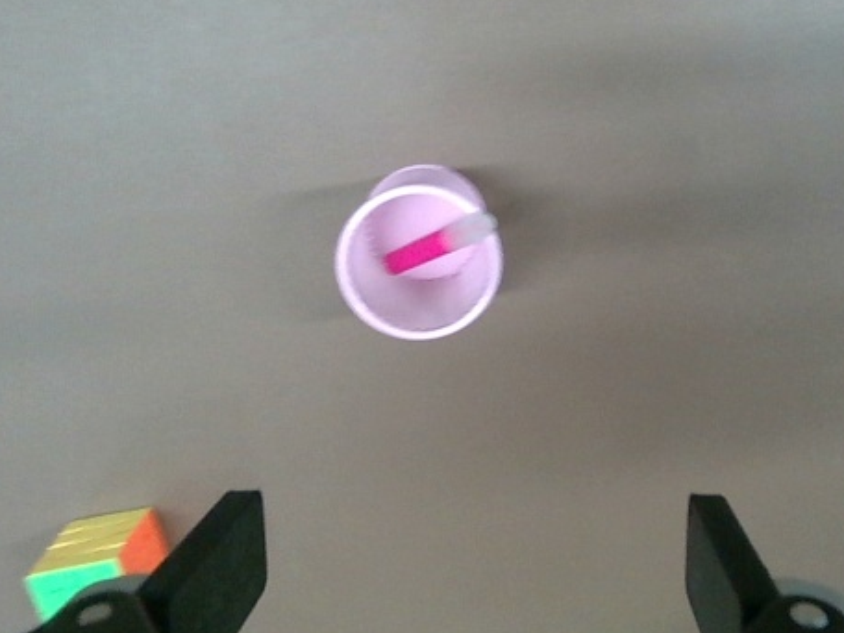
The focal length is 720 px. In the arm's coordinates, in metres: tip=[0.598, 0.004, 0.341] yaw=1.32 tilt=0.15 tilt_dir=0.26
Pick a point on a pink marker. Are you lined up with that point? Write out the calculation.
Pink marker: at (421, 254)
Going straight down, the gripper lands at: (470, 252)
Gap right in the picture ≈ -0.031 m
Gap up in the picture ≈ 0.007 m
Picture right, in the arm's axes = (cos(yaw), sin(yaw)) = (cos(1.32), sin(1.32)) = (0.248, 0.969)
Picture up, in the arm's axes = (-sin(yaw), cos(yaw)) = (-0.969, 0.248)
Move = gap right · picture right + gap up · picture up = -0.031 · (0.248, 0.969) + 0.007 · (-0.969, 0.248) = (-0.014, -0.028) m
New position = tip + move = (0.598, 0.004) + (-0.014, -0.028) = (0.584, -0.024) m
Distance to move = √((-0.014)² + (-0.028)²) = 0.031 m
Lined up (within 0.02 m)? 0.031 ≥ 0.02, so no
